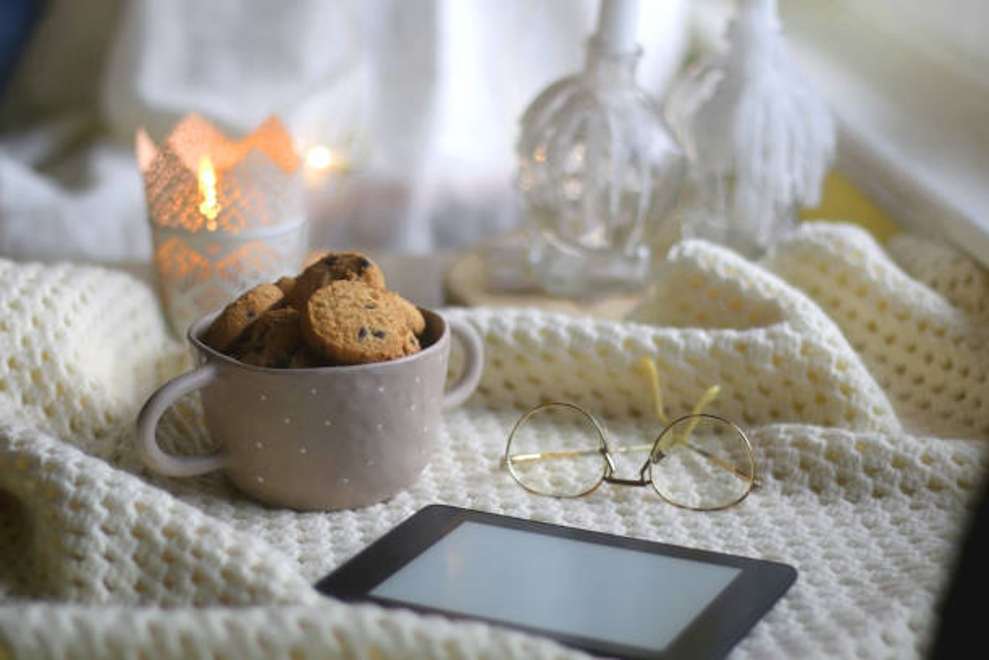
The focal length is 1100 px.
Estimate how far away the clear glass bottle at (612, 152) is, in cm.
89.2
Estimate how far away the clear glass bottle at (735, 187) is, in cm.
91.0
